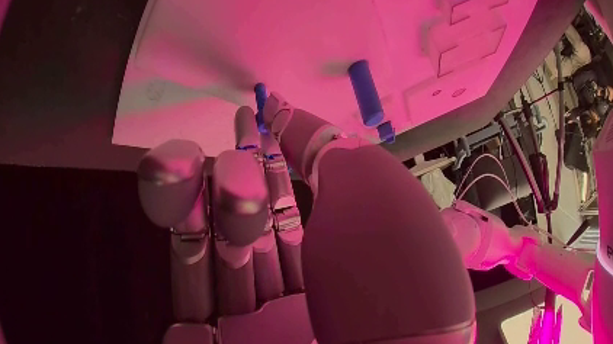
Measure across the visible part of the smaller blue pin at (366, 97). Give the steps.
Physical size ≈ 4.3 cm
Opposite edges: (356, 61), (375, 125)
Apparent size = √((375 - 356)² + (125 - 61)²) = 67 px
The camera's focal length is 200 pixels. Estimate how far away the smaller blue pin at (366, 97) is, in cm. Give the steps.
Distance from the camera = focal length · physical size / apparent size = 200 · 4.3 / 67 = 12.8 cm
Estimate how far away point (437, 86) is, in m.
0.203
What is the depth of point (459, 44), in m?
0.120
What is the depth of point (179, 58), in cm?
9.1
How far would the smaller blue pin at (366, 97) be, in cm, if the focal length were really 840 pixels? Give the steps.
Distance from the camera = focal length · physical size / apparent size = 840 · 4.3 / 67 = 53.9 cm
